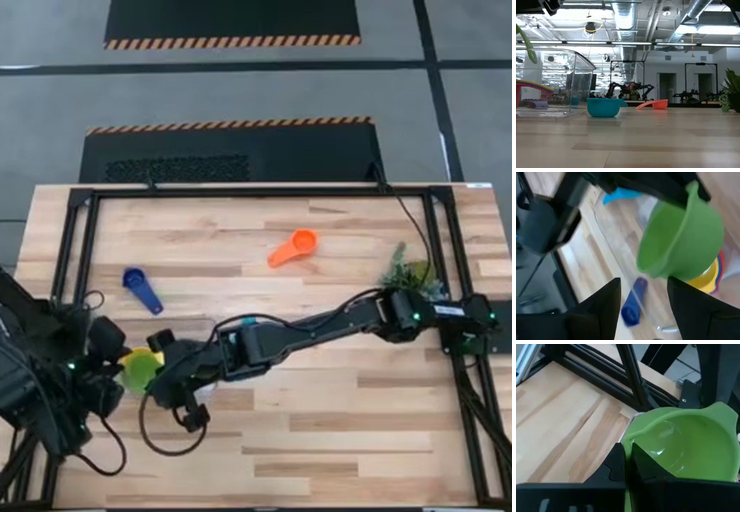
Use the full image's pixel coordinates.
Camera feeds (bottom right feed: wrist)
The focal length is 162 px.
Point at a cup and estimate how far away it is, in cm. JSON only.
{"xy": [684, 444], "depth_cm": 12.7}
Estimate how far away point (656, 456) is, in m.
0.13
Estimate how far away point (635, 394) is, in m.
0.33
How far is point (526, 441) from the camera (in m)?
0.26
